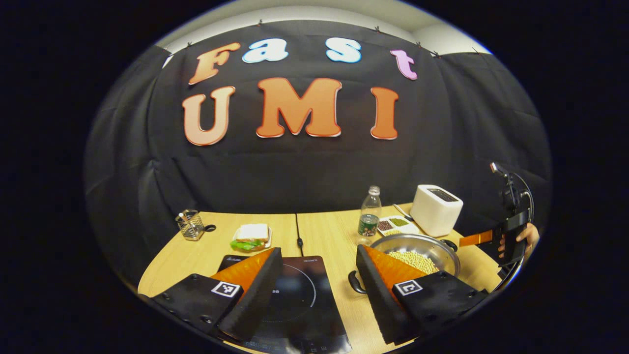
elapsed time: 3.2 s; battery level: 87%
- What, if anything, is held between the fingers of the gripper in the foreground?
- The foreground gripper does not appear to be holding anything.
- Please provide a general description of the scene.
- A fisheye view shows a light wooden tabletop with various food items and kitchen objects on it, in front of a black curtain. Large decorative letters are mounted on the curtain, and two orange-and-black gripper fingers extend into the foreground.
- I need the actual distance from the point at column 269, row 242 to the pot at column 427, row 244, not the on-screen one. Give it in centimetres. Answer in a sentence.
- Measured point to point, the point at column 269, row 242 and the pot at column 427, row 244 are 51.4 cm apart.
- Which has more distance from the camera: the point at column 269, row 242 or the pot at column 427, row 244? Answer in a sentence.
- Looking at the pot at column 427, row 244 and the point at column 269, row 242, the one further back is the point at column 269, row 242.
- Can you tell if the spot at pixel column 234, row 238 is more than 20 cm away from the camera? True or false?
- true
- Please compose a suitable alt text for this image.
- A wide-angle view from a gripper facing a tabletop of food and kitchen items before a lettered black curtain.
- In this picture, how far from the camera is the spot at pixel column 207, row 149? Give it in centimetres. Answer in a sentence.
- In camera coordinates, the spot at pixel column 207, row 149 has a depth of 63.1 cm.
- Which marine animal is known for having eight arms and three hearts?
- The octopus
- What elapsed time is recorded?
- 3.2 s
